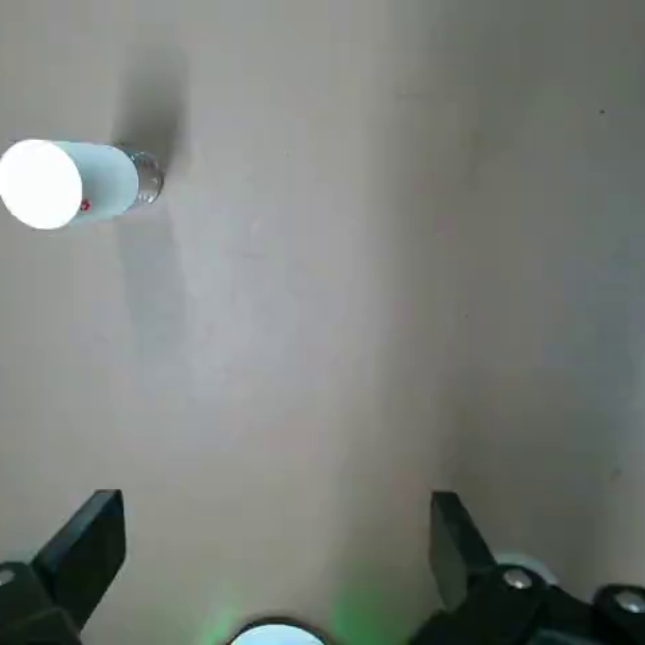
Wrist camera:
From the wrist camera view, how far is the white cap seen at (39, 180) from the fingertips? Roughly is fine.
30 centimetres.
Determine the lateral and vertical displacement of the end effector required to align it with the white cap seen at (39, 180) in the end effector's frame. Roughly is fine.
18 centimetres left; 13 centimetres up.
